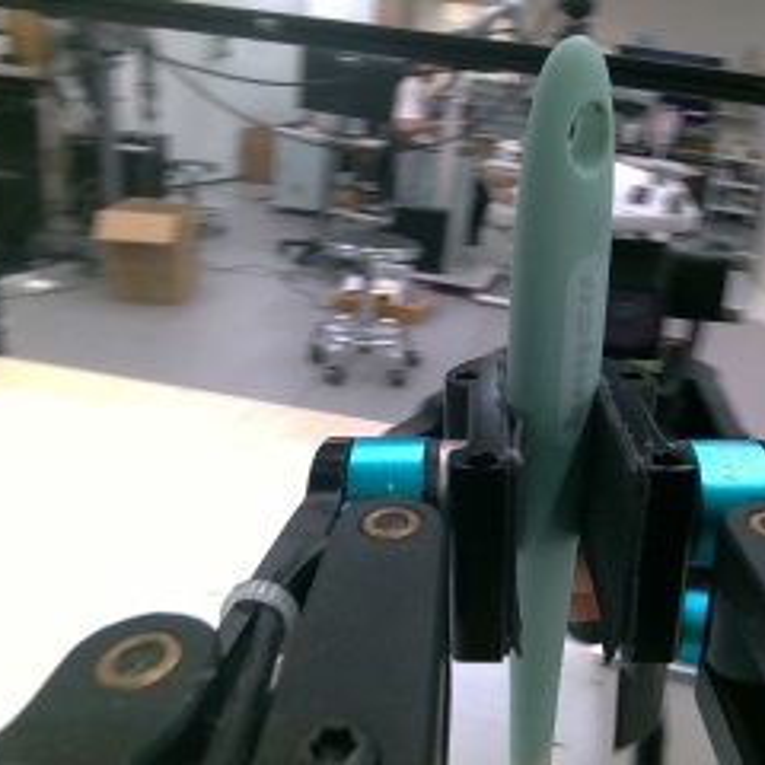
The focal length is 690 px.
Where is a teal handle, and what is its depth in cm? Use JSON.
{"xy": [549, 355], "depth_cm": 9.3}
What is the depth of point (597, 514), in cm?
9.2
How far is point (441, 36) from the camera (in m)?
0.978
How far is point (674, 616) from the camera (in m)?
0.081
